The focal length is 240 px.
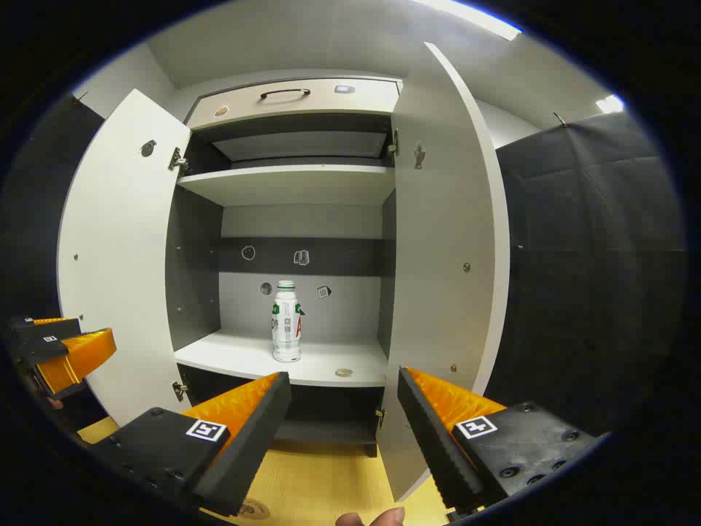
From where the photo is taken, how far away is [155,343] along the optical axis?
1.043 ft

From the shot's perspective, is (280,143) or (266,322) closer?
(280,143)

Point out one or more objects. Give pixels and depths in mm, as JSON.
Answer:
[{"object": "bottle", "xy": [286, 321], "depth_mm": 464}]

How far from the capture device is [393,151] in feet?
1.285

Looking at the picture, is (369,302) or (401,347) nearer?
(401,347)

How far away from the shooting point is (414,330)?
0.927 feet

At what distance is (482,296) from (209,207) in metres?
0.675

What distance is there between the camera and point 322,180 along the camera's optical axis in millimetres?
455

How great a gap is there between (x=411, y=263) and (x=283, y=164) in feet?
1.851

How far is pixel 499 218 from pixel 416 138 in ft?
0.689

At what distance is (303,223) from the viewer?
2.205ft

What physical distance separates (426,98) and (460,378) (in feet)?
1.124

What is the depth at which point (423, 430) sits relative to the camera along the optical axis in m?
0.081

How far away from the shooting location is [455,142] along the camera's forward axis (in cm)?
17.4

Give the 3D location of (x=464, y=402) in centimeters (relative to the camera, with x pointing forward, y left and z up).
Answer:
(8.5, -5.7, -7.7)

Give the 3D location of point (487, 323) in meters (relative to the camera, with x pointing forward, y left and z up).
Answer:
(0.137, -0.095, -0.046)

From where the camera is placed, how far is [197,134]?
387 millimetres
